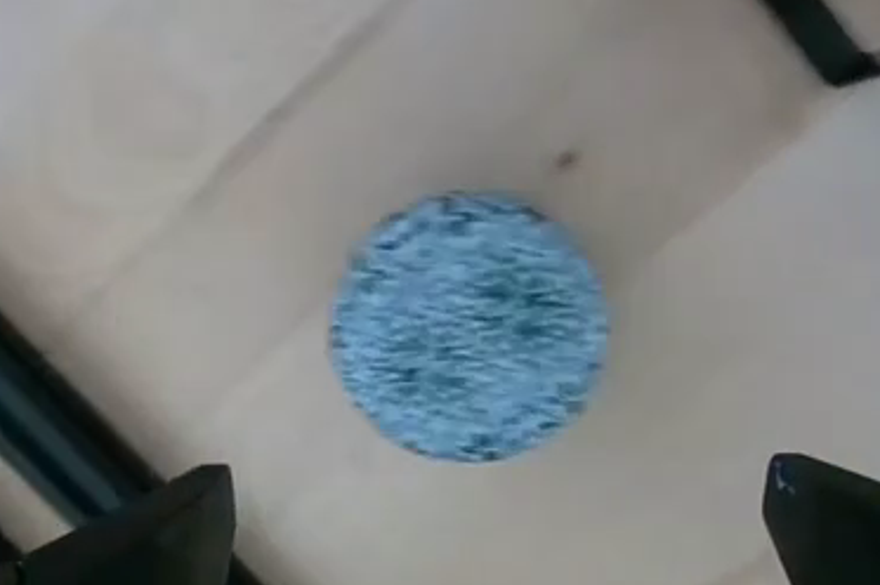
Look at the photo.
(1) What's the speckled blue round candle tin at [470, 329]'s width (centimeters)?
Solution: 6.0 cm
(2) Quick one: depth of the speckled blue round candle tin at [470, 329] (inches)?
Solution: 6.7 in
